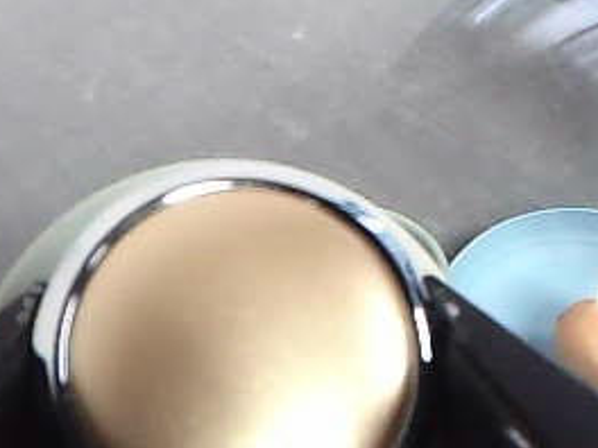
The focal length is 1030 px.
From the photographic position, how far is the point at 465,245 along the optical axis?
54.7 cm

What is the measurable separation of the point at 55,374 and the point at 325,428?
0.028 meters

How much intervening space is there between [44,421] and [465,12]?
145mm

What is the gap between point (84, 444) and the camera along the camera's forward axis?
10.2 cm

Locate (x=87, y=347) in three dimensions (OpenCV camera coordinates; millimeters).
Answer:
(-21, 12, 104)

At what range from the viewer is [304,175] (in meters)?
0.112

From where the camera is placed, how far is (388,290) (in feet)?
0.356

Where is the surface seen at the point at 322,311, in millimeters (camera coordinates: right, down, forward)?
(2, 9, 106)

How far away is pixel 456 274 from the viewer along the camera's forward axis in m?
0.546

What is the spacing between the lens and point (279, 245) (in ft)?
0.353

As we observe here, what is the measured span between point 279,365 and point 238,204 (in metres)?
0.017

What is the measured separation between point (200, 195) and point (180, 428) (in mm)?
24

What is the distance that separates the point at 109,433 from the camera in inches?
4.01

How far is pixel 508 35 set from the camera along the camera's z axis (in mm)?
221

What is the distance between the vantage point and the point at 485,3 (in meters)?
0.221

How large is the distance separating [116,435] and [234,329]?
0.015m

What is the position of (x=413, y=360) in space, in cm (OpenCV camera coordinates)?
(1.2, 1.4, 10.9)
